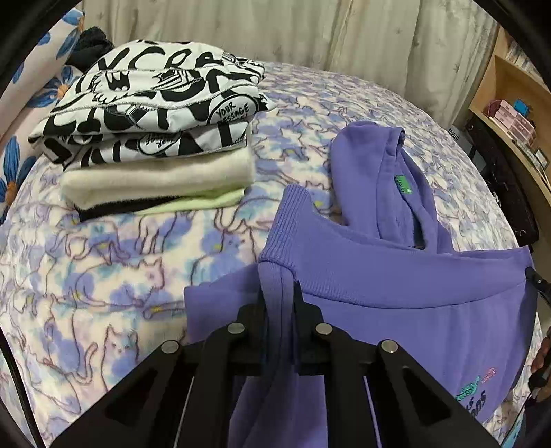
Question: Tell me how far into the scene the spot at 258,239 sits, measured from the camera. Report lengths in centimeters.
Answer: Its depth is about 24.3 centimeters.

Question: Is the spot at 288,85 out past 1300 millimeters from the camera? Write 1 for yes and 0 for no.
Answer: 0

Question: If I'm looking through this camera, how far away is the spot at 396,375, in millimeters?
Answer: The spot at 396,375 sits about 46 millimeters away.

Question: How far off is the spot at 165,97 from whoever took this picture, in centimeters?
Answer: Looks like 17.9 centimeters.

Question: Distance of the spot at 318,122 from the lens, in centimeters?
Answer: Its depth is about 42.5 centimeters.

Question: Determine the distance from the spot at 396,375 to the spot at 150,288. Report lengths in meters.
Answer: Best guess: 0.218 meters.

